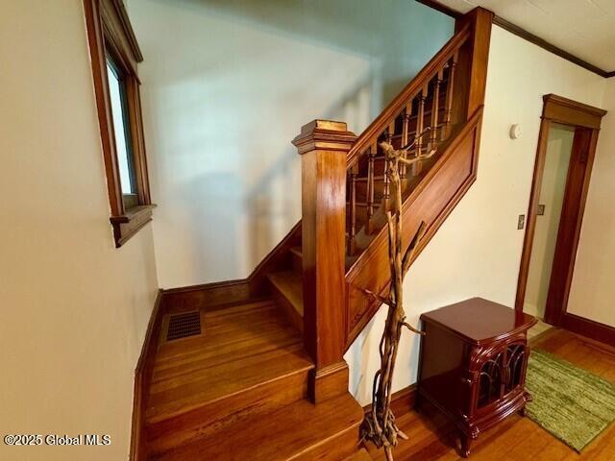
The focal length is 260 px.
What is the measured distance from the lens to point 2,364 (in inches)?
13.2

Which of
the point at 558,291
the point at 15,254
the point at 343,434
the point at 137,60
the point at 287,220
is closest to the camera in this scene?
the point at 15,254

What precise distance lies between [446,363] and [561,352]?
5.43 ft

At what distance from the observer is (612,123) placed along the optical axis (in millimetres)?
2252

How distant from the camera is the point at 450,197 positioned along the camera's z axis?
1549mm

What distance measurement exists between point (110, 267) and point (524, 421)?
2.43 meters

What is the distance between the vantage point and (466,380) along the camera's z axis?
4.57 ft

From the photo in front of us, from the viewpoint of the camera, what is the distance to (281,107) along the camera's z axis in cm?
200

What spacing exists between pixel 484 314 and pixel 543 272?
1.89 meters

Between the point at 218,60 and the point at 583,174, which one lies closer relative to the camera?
the point at 218,60

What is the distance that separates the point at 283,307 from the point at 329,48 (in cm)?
211

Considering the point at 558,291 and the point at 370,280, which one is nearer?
the point at 370,280

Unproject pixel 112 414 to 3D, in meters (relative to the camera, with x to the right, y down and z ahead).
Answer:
(-0.54, 0.51, 0.70)

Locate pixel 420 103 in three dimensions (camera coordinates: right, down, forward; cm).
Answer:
(62, -70, 140)

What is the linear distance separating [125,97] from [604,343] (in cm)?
430

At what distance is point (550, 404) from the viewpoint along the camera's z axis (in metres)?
1.74

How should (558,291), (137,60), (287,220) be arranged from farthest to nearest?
(558,291), (287,220), (137,60)

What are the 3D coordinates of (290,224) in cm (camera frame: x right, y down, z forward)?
(-14, -5, 219)

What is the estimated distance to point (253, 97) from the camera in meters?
1.91

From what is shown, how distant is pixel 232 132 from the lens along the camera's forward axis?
188 centimetres

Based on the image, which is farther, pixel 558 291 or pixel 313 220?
pixel 558 291

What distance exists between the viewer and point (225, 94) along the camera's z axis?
1827 mm

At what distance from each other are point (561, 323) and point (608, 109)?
2049mm
